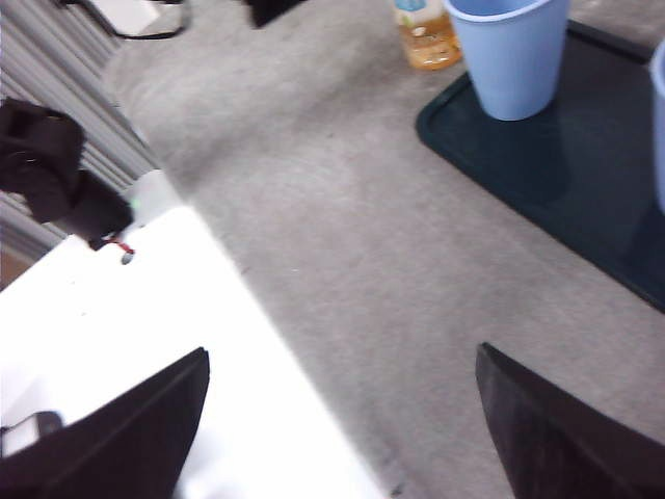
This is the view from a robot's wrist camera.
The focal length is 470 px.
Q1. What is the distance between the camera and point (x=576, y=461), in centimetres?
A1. 7.8 cm

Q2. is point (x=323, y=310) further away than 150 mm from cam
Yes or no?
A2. yes

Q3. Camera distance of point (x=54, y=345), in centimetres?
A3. 46.3 cm

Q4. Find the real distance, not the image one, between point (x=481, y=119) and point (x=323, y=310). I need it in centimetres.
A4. 20.5 cm

